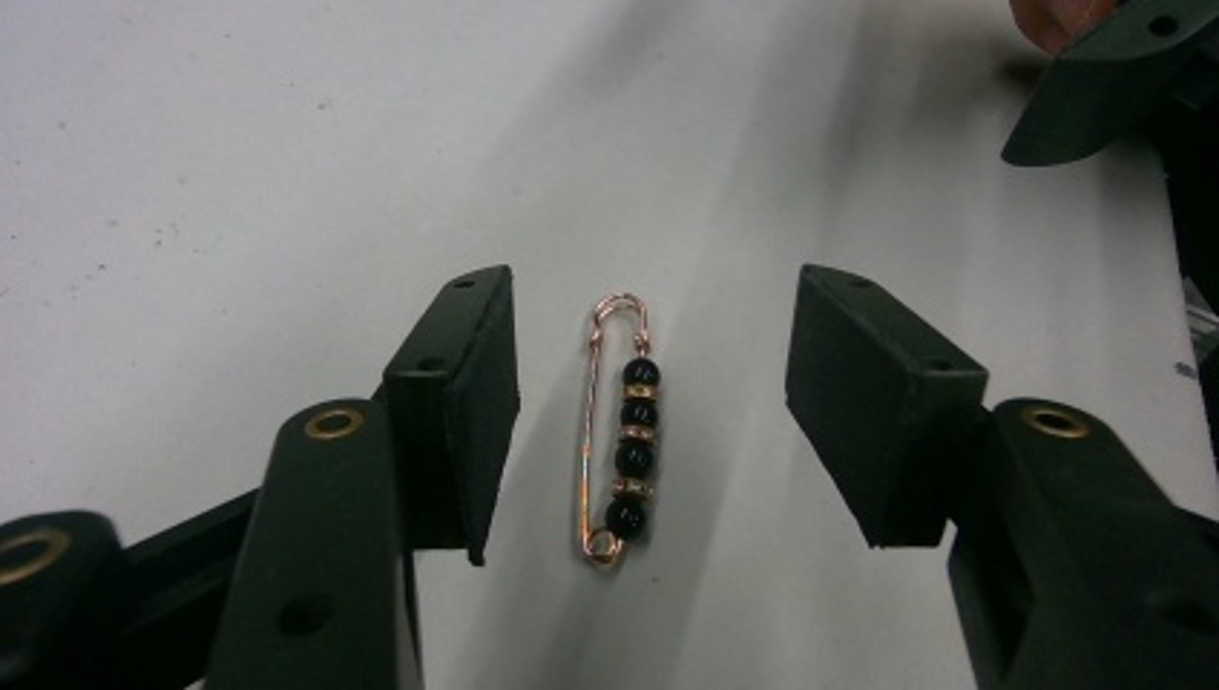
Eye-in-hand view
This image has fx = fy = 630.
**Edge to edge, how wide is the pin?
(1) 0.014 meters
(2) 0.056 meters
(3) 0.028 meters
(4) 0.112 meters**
(1)

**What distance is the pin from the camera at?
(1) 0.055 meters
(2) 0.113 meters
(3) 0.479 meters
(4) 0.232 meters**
(2)

